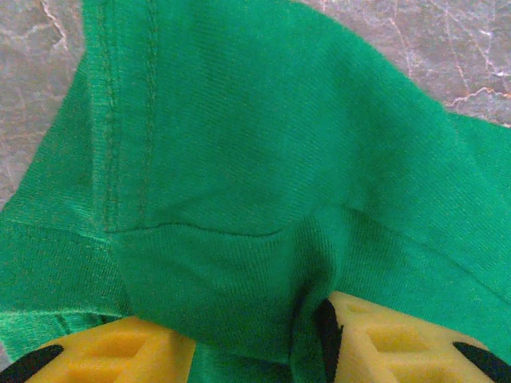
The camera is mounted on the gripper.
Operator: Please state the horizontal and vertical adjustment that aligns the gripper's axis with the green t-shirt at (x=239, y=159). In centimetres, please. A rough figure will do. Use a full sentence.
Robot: For a straight-on approach to the green t-shirt at (x=239, y=159), shift the end effector 0 centimetres to the left and 4 centimetres up.
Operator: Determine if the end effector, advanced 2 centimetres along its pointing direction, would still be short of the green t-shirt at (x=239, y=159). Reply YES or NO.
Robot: NO.
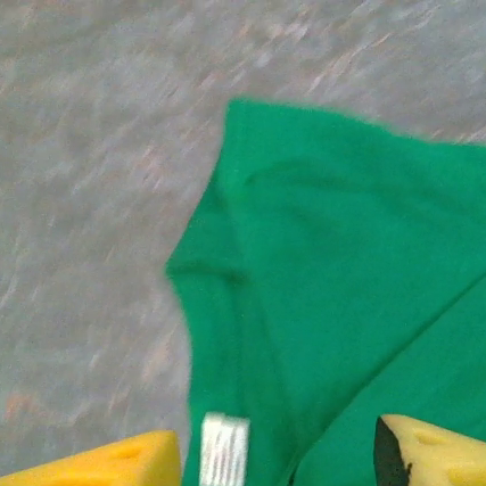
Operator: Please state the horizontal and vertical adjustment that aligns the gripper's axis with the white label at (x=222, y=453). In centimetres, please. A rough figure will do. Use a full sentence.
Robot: For a straight-on approach to the white label at (x=222, y=453), shift the end effector 2 centimetres to the left and 9 centimetres down.
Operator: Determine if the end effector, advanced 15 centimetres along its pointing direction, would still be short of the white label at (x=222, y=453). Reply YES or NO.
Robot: NO.
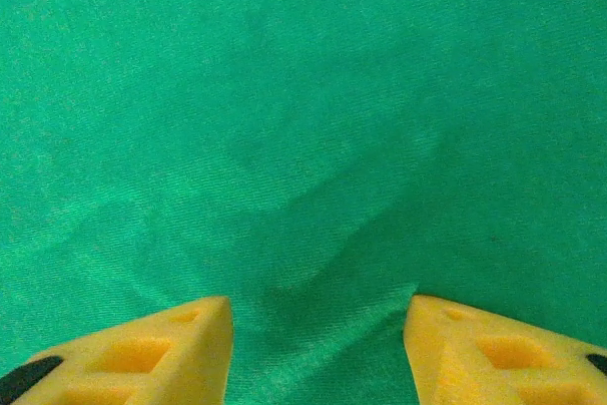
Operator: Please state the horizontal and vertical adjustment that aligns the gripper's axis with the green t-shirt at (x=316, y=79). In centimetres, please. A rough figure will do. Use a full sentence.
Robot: For a straight-on approach to the green t-shirt at (x=316, y=79), shift the end effector 0 centimetres to the left and 5 centimetres up.
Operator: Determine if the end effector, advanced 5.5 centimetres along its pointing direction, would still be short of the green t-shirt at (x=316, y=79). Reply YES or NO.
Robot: NO.
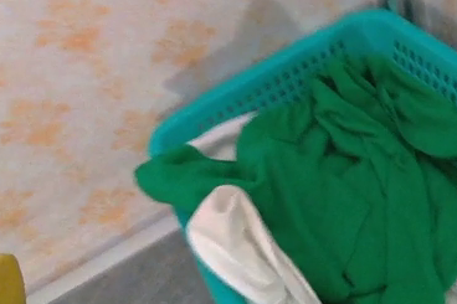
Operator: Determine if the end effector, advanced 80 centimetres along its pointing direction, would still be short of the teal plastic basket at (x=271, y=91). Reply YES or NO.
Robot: NO.
